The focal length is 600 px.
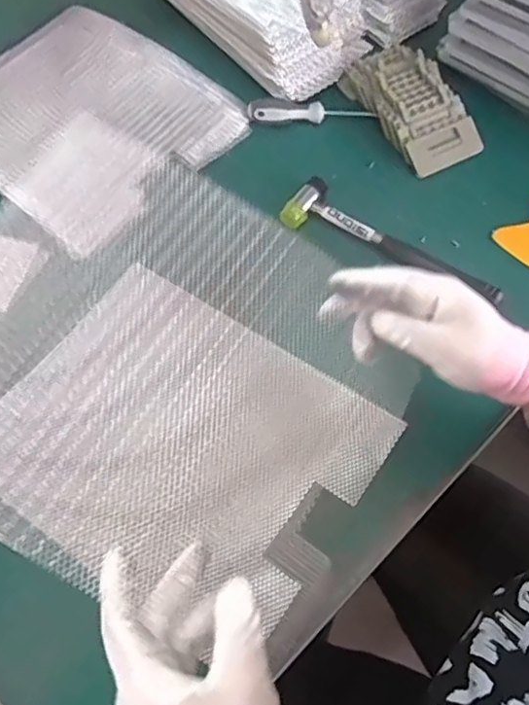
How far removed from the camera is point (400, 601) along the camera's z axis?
669mm

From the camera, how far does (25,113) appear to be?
0.75m

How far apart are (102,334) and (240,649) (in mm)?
222

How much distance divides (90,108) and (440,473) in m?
0.57

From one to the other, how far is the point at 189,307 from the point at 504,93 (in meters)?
0.47

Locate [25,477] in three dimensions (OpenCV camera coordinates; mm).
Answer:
(-134, 72, 360)

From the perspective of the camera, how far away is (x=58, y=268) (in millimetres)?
655

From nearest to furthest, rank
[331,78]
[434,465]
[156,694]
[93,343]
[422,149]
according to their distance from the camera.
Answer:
[156,694], [93,343], [434,465], [422,149], [331,78]

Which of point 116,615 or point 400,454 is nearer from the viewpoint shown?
point 116,615

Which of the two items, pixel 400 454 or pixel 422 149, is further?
pixel 422 149

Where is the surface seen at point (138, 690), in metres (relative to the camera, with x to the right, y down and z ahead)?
(-0.061, 0.167, 0.303)

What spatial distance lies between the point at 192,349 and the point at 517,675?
299 millimetres

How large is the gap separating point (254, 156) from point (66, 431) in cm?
42.2

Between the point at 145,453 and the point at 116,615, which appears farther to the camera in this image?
the point at 145,453

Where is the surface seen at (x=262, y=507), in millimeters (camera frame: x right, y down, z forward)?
(0, 119, 462)

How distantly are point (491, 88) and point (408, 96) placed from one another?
0.10 metres

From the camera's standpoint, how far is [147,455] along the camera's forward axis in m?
0.43

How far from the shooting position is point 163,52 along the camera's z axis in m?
0.75

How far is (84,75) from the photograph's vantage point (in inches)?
30.24

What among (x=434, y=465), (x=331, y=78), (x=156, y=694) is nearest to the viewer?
(x=156, y=694)

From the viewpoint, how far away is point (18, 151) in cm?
71.4

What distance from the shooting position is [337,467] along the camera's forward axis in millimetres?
505

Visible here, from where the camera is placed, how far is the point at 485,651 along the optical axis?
339 millimetres
